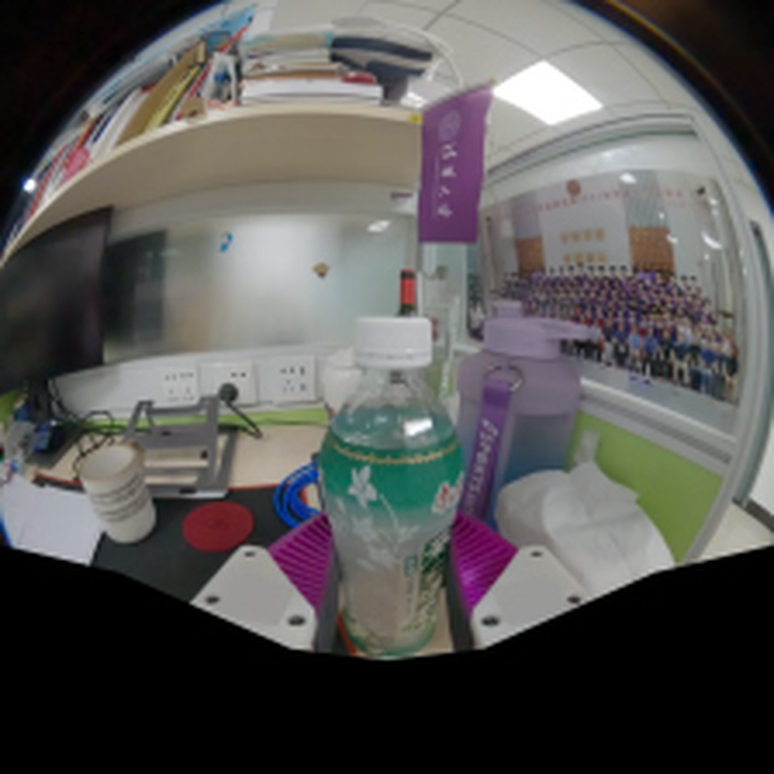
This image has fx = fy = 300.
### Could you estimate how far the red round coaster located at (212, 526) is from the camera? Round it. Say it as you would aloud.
Twenty-six centimetres

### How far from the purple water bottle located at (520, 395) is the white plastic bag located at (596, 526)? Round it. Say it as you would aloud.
Eleven centimetres

